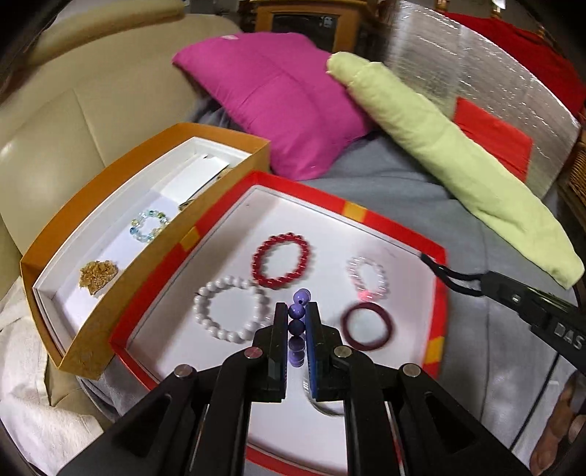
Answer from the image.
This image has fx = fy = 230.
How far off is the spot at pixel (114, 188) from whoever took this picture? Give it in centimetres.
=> 25.0 centimetres.
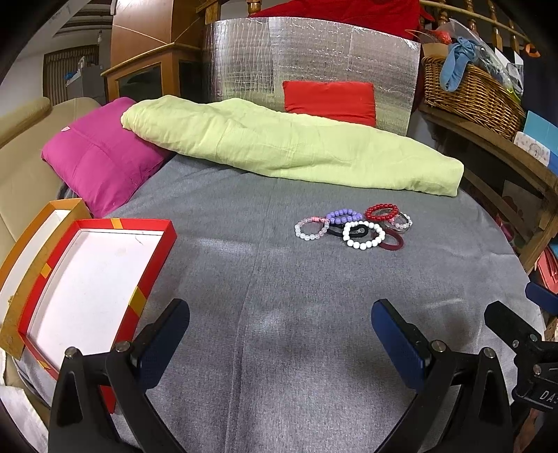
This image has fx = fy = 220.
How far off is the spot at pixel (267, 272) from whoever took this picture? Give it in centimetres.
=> 25.9 centimetres.
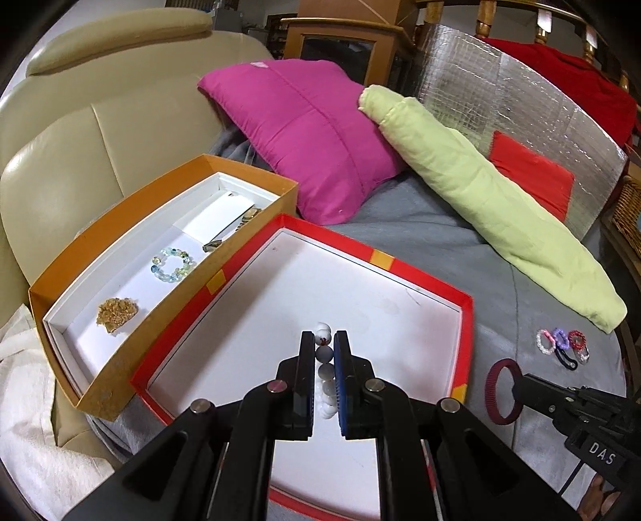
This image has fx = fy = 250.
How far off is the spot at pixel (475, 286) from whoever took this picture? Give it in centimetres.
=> 32.1 centimetres.
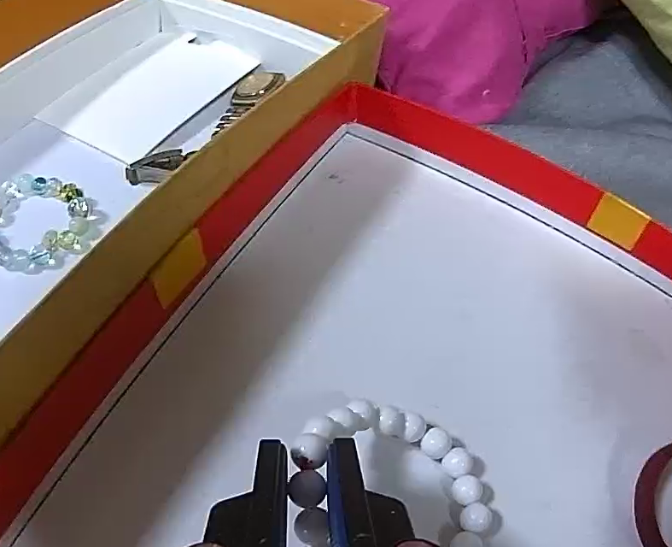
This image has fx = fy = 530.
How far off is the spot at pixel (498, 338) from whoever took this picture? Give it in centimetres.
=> 18.7 centimetres.
